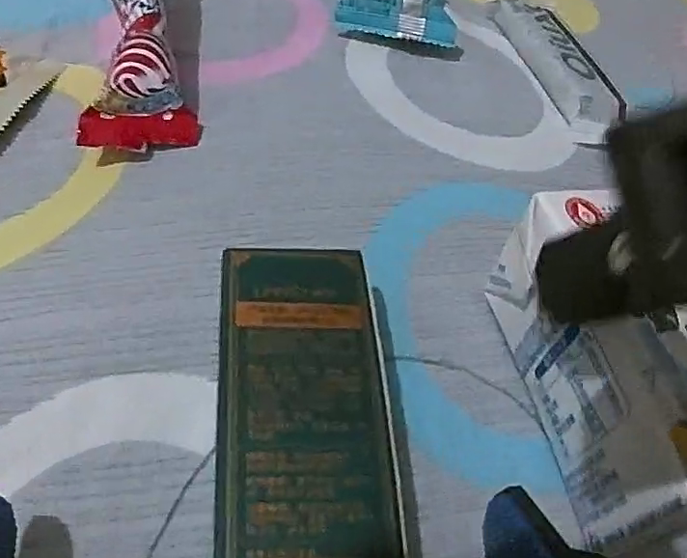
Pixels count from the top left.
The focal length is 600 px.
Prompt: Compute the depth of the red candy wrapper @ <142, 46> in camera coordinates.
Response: 179 mm.

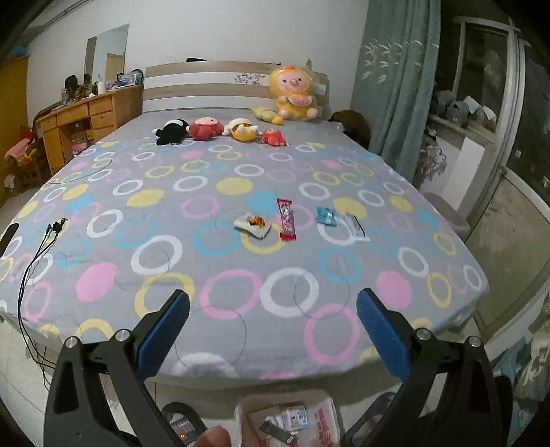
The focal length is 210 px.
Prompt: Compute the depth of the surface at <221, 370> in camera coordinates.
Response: 248 mm.

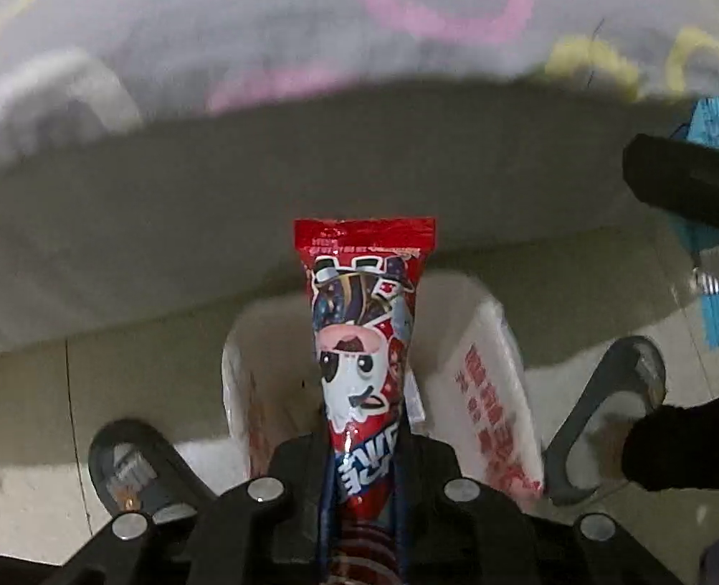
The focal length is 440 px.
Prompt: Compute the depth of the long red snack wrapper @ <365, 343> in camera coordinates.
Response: 100 mm.

